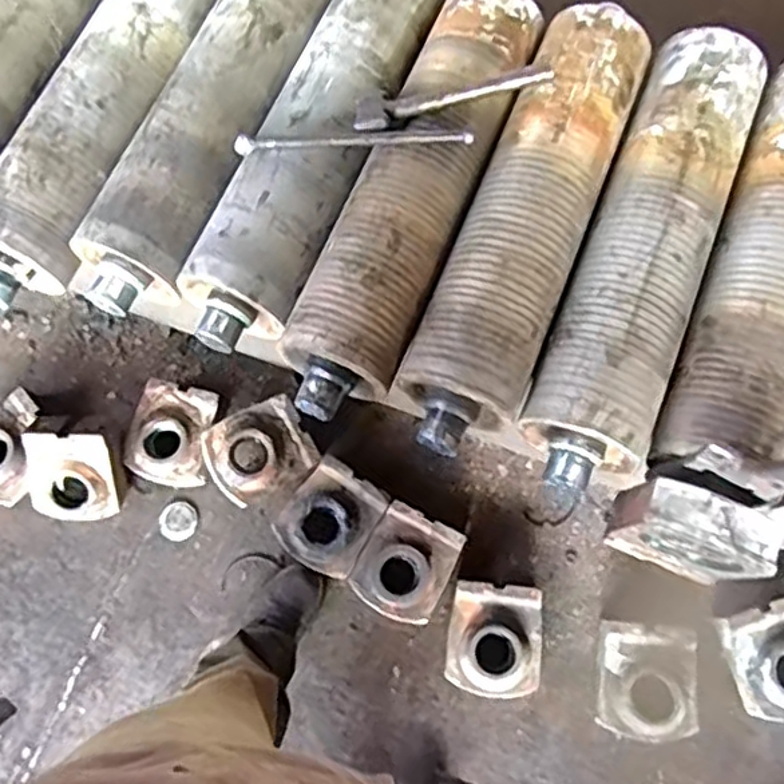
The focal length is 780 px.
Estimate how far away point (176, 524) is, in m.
1.520
